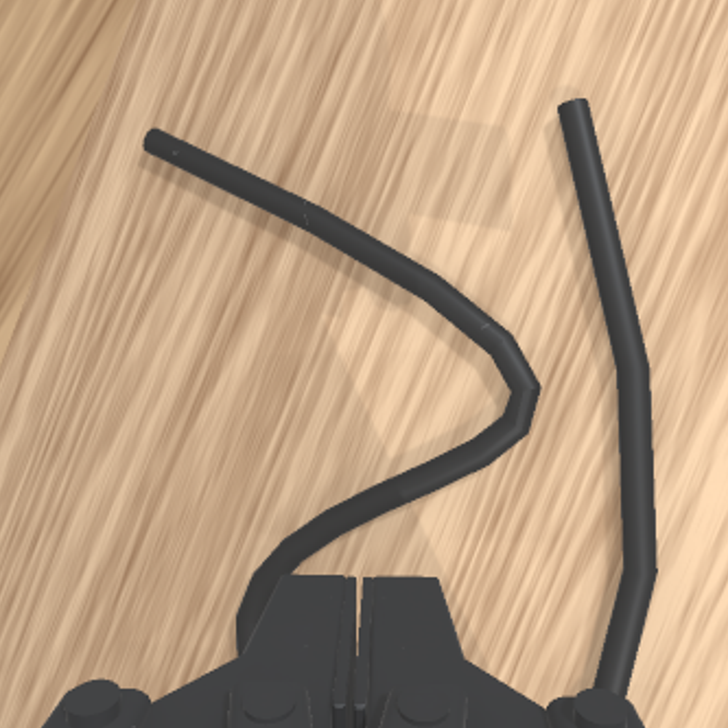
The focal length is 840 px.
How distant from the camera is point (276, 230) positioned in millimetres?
191

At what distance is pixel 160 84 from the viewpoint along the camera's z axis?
20.2 cm

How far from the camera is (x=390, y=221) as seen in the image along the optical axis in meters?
0.182

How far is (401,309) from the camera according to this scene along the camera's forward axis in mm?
181

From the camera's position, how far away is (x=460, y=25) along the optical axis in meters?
0.177

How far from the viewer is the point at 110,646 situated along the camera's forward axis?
0.674 ft

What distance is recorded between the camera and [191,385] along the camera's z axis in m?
0.199
